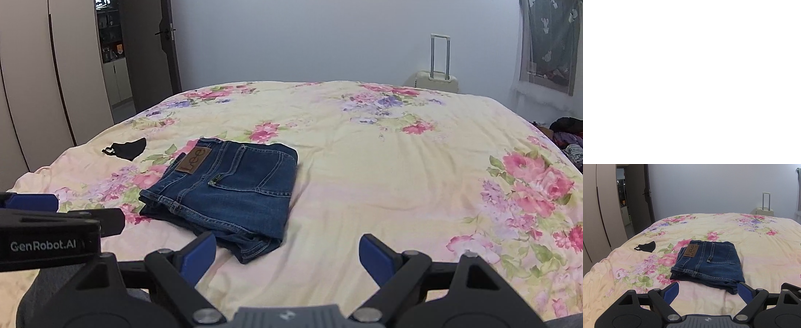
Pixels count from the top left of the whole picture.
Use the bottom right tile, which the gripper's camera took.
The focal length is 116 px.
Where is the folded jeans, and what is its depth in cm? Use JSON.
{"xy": [707, 264], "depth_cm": 42.6}
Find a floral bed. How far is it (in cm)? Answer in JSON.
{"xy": [762, 248], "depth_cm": 57.0}
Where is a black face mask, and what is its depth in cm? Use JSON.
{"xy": [647, 247], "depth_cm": 65.5}
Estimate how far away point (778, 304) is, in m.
0.067
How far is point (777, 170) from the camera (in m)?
1.569
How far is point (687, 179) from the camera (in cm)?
201.1
